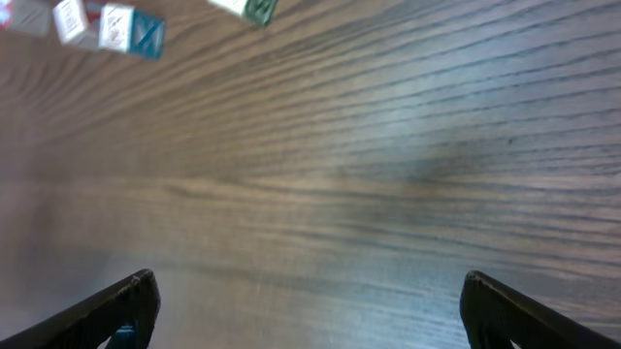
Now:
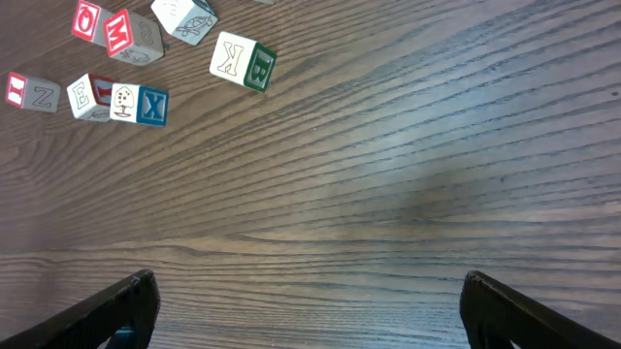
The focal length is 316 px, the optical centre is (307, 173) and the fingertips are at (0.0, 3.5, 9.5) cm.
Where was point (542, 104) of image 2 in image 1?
[569, 60]
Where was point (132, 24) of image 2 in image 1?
out of view
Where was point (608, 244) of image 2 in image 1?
[611, 217]
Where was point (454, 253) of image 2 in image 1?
[448, 214]
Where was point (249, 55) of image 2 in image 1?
out of view
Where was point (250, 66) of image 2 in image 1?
out of view
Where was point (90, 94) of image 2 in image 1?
[78, 17]
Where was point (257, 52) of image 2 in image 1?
out of view
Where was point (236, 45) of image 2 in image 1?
out of view
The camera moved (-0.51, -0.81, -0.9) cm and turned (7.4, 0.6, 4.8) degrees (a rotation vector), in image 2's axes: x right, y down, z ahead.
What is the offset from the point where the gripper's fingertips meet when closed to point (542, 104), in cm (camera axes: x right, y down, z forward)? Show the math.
In image 1: (569, 60)
Lens distortion: small
Without the rotation = (569, 60) rotated by (-7.4, -0.6, -4.8) degrees = (545, 85)
Parallax in y = 85 − 104 = -19 px
Pixels from centre = 85 − 173 = -88 px
Depth = (focal length × move down − pixels from centre × move ahead) ÷ parallax = (316 × (-0.81) − (-88) × (-0.9)) ÷ (-19) = (-255.96 − 79.2) ÷ (-19) = -335.16 ÷ (-19) = 17.6 cm
Right of the camera ≈ 13.3 cm
Down from the camera ≈ -3.9 cm
Offset = (right, down, depth) − fingertips = (13.3, -3.9, 17.6) − (0.0, 3.5, 9.5) = (13.3, -7.4, 8.1) cm
Between the fingers? no
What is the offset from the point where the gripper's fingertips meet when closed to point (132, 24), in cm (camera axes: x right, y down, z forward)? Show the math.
In image 1: out of view, so can't triangulate
Estimated depth ≈ 24.6 cm
Right of the camera ≈ -13.8 cm
Down from the camera ≈ -11.7 cm
Offset = (right, down, depth) − fingertips = (-13.8, -11.7, 24.6) − (0.0, 3.5, 9.5) = (-13.8, -15.2, 15.1) cm
Between the fingers? no
